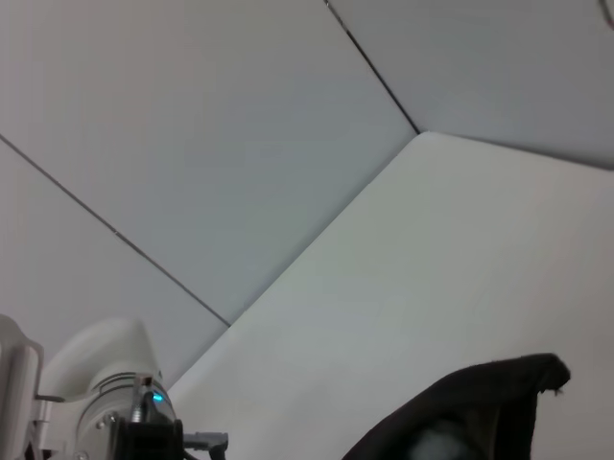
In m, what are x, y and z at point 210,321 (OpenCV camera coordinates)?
(-0.146, 0.128, 0.826)

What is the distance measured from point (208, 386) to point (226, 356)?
45mm

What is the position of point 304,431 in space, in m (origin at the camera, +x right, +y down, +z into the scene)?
(-0.009, 0.207, 0.601)

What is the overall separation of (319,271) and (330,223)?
0.09 meters

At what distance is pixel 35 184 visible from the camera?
2.246 feet

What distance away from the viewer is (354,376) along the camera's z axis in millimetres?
611

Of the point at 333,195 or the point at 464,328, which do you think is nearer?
the point at 464,328

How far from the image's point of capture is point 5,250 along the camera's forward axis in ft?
2.27

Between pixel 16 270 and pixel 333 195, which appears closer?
pixel 16 270

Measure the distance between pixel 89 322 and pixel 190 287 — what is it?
13.4cm

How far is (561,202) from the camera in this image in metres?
0.59

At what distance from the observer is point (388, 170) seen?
85.0cm

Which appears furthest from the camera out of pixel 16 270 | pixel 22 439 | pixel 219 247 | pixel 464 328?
pixel 219 247

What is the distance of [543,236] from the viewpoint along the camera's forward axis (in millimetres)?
577

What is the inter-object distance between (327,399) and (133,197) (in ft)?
1.14

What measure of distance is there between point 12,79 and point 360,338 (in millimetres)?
479

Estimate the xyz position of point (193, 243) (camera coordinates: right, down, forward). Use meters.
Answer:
(-0.162, 0.017, 0.783)

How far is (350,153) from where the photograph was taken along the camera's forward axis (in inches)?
33.14

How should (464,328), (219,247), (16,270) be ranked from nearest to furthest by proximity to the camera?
(464,328) → (16,270) → (219,247)

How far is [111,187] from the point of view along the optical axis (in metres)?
0.72

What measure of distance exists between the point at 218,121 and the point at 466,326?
40.5 cm

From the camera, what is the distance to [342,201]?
0.86 metres

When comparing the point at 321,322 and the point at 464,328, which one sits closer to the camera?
the point at 464,328
